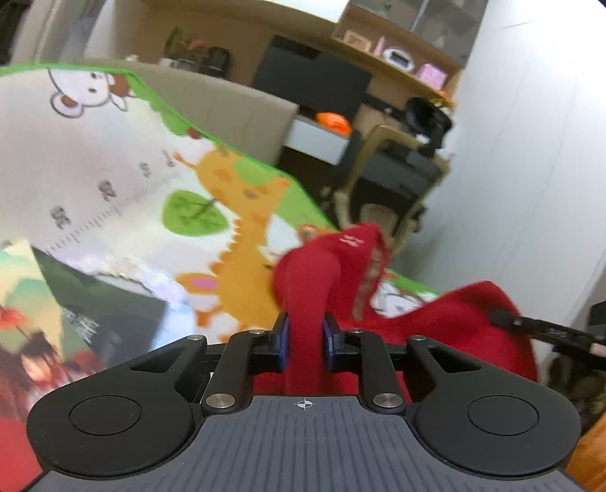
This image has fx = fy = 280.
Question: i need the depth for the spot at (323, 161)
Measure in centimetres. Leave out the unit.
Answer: 147.1

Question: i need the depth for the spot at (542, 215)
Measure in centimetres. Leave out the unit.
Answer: 76.8

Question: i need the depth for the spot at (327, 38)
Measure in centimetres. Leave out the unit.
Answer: 139.2

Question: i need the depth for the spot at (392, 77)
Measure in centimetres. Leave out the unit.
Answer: 166.1

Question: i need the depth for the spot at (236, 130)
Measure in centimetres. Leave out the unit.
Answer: 129.8

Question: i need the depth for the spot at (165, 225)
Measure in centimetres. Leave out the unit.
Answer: 45.5

